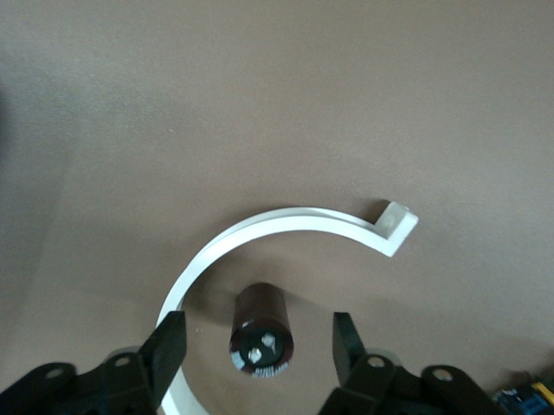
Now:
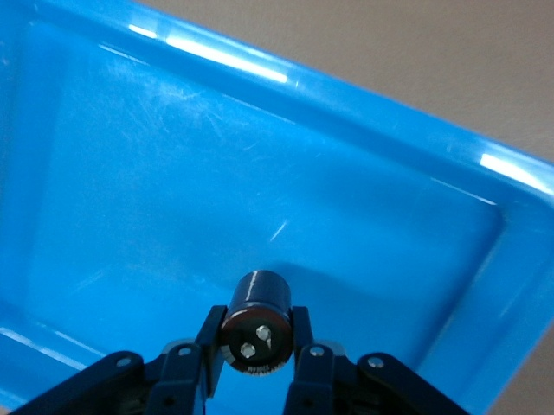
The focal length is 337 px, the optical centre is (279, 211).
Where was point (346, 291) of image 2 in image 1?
out of view
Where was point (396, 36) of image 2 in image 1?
out of view
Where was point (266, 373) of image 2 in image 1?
moved
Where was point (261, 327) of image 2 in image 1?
moved
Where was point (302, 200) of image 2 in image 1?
out of view
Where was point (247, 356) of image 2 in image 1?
moved
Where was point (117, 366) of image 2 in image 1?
on the gripper
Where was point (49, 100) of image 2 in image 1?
out of view
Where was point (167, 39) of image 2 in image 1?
out of view
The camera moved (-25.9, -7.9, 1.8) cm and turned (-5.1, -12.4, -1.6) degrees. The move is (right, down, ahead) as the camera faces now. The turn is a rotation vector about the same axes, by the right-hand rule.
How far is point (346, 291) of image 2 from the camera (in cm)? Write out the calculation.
Match in image 1: out of view, so can't triangulate
Depth by eye ≈ 20.1 cm
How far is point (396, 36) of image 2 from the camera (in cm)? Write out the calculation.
Match in image 1: out of view, so can't triangulate
Depth by eye ≈ 16.4 cm
